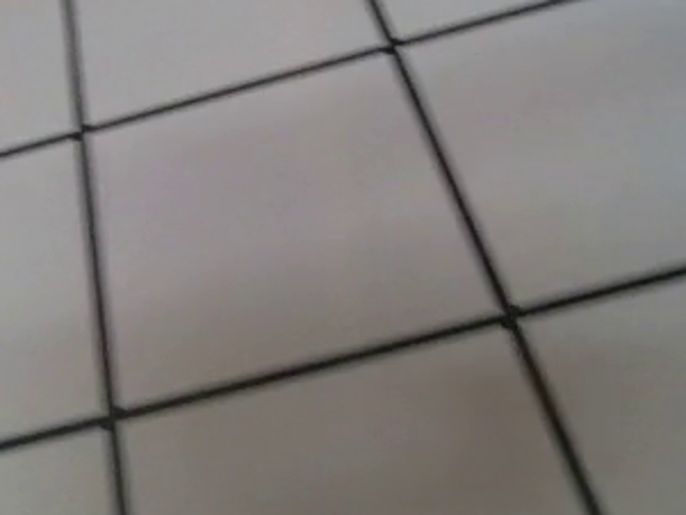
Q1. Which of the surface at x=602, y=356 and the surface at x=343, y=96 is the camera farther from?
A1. The surface at x=343, y=96

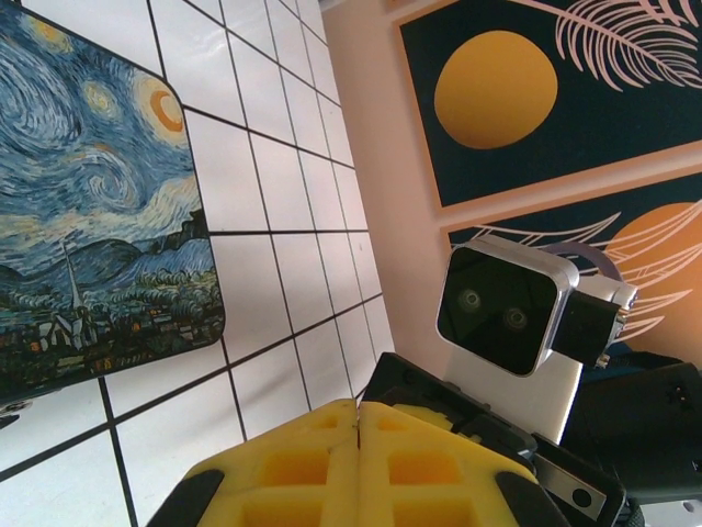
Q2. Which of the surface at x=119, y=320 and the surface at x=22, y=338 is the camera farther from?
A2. The surface at x=119, y=320

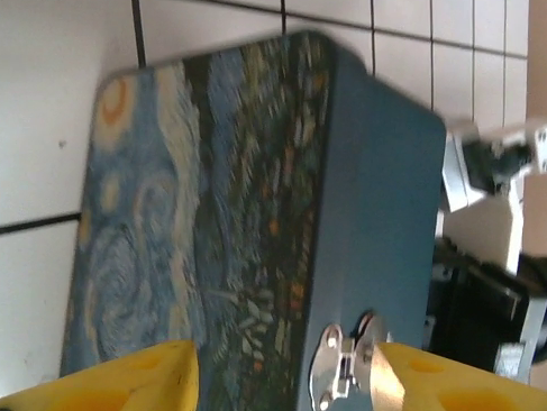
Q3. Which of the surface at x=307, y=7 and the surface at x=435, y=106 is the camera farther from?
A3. The surface at x=435, y=106

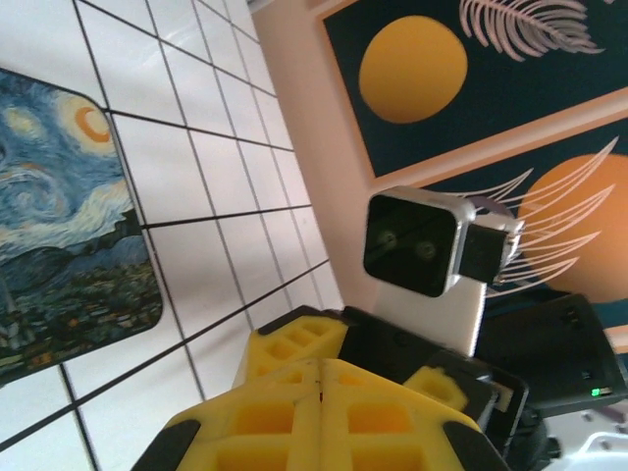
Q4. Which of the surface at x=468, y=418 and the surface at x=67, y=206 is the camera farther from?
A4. The surface at x=67, y=206

